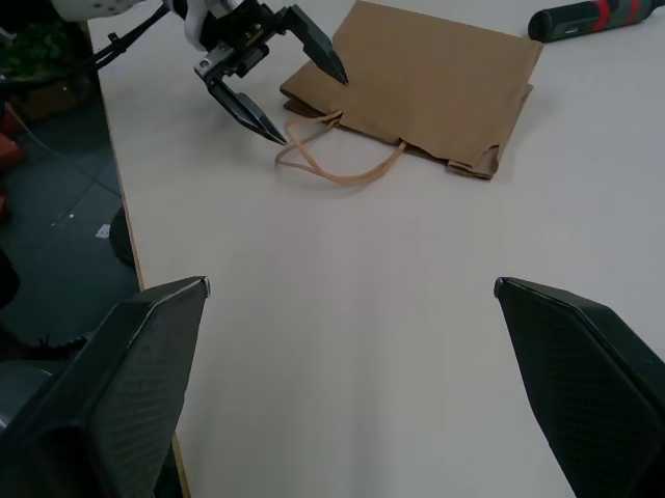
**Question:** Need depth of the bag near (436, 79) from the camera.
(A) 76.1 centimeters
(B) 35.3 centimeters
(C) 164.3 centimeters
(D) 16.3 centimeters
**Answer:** (B)

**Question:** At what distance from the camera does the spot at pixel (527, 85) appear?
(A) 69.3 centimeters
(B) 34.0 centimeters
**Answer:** (B)

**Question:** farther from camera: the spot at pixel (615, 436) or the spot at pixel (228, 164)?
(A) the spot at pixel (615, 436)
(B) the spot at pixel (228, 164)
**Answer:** (B)

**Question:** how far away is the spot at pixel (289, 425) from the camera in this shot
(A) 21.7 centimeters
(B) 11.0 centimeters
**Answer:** (A)

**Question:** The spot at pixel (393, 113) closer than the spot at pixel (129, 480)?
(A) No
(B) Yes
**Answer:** (A)

